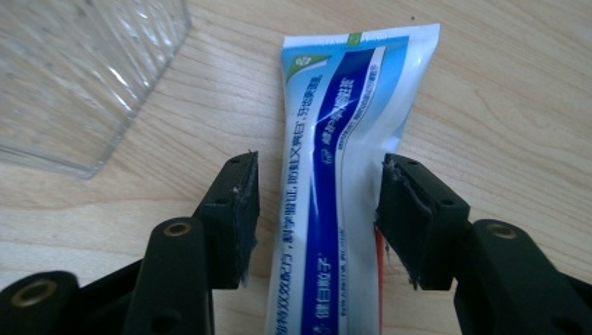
> Give me the range from the camera to pixel 77,127.
3.9 inches
> Give me the range from the camera to pixel 520,24.
6.1 inches
> Give me the range from the camera to pixel 532,90.
5.8 inches
> Give me the range from the camera to pixel 455,137.
5.4 inches
> Give me the range from the camera to pixel 440,320.
4.7 inches
